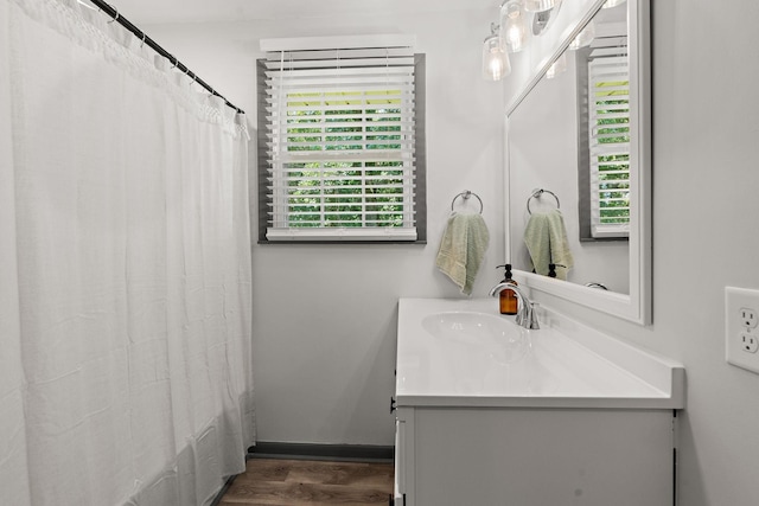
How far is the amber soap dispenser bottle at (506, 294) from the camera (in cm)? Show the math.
Opposite edges: (506, 264), (509, 315)
True size ≈ 22.2 cm
Apparent size = √((509 − 506)² + (315 − 264)²) = 51 px
Focal length ≈ 400 px
Distance = focal length × true size / apparent size = 400 × 22.2 / 51 = 174.1 cm
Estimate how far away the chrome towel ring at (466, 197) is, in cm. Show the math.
Opposite edges: (451, 204), (483, 204)
True size ≈ 17.0 cm
Apparent size = 483 − 451 = 32 px
Distance = focal length × true size / apparent size = 400 × 17.0 / 32 = 212.5 cm
